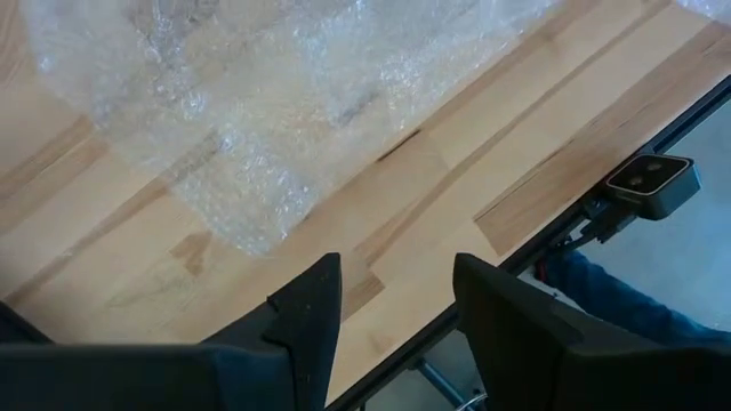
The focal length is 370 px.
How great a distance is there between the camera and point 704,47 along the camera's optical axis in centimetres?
31.2

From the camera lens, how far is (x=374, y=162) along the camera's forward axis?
0.280 metres

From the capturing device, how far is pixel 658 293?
1.381 meters

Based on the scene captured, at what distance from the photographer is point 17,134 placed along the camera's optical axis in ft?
0.765

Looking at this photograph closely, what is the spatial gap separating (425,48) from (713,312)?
185.3cm

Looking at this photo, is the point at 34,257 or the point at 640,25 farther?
the point at 640,25

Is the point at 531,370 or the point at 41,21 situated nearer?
the point at 531,370

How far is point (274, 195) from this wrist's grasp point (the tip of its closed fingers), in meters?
0.182

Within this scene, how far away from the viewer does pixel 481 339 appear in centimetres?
8.7

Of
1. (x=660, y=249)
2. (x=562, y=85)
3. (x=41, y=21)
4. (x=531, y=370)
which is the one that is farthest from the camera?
(x=660, y=249)

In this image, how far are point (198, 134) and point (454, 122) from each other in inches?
7.34

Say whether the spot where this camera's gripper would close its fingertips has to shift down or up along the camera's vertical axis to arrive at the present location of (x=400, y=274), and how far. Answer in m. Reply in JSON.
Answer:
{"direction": "down", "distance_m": 0.034}

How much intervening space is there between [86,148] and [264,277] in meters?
0.147

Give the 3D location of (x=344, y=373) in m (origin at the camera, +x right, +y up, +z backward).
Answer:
(-0.020, -0.139, -0.310)

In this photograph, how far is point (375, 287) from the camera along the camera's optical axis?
0.300 m

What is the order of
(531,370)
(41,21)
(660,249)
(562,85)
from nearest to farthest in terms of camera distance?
(531,370) < (41,21) < (562,85) < (660,249)

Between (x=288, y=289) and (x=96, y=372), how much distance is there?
0.046 metres

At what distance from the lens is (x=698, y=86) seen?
0.318 meters

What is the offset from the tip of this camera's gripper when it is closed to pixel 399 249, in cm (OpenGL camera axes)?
(1.5, -1.3, -18.8)

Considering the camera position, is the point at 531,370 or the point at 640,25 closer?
the point at 531,370

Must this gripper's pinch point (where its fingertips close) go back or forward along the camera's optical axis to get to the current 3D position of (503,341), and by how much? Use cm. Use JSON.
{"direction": "back", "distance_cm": 3.2}

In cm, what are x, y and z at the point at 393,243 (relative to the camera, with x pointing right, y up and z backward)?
(2.0, -2.8, -29.6)

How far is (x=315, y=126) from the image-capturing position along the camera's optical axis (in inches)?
10.50

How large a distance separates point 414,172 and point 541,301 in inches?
8.62

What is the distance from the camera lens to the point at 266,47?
0.250m

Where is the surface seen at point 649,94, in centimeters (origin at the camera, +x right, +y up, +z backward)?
(23.9, 9.8, -31.2)

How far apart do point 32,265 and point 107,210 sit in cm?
6.2
